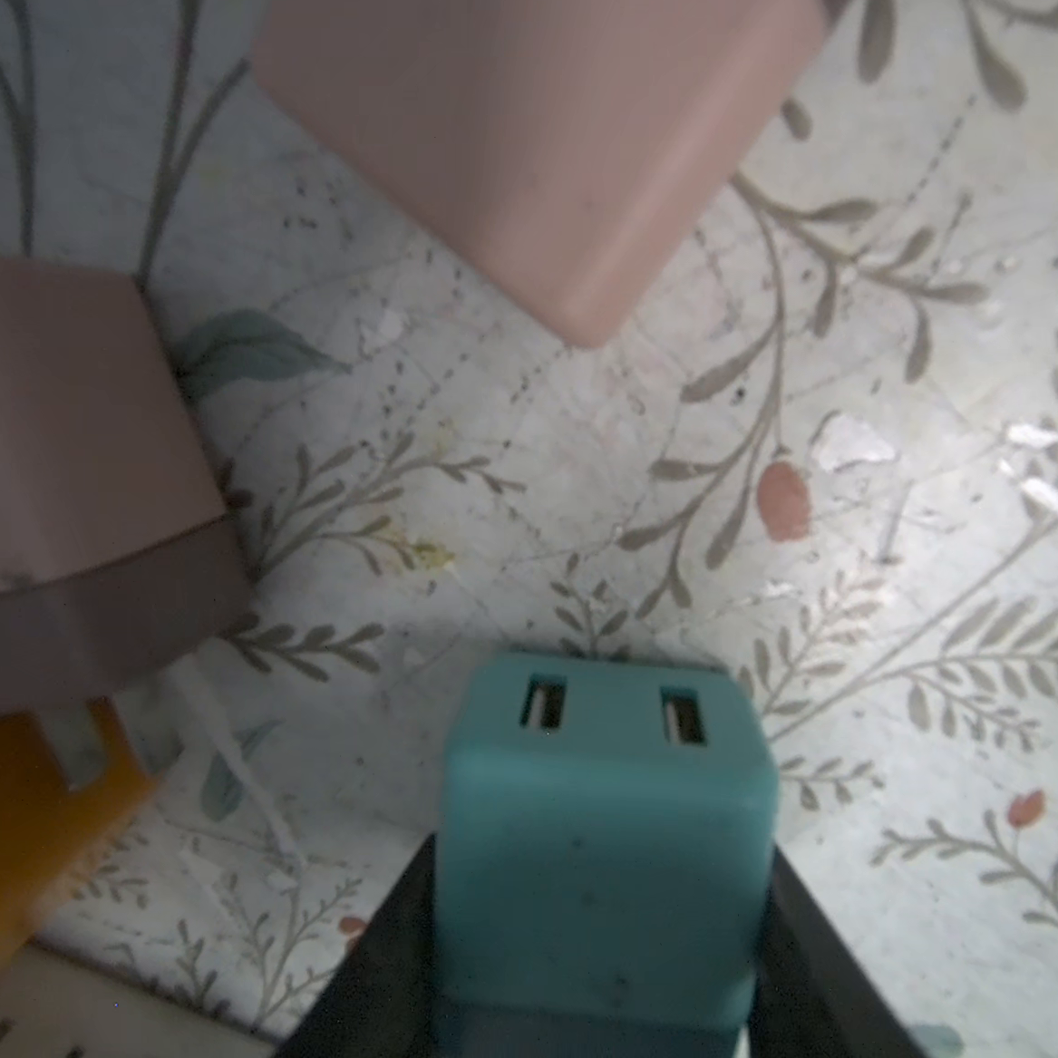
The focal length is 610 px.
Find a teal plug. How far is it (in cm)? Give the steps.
Pixel: (601, 771)
Opposite edges: (435, 851), (772, 875)
Apparent size = sqrt((772 - 435)**2 + (875 - 851)**2) = 338 px
Actual size ~ 4.0 cm
Depth = focal length * actual size / apparent size = 610 * 4.0 / 338 = 7.2 cm
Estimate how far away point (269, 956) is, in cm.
11.5
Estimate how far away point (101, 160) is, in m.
0.08
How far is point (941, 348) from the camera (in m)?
0.08
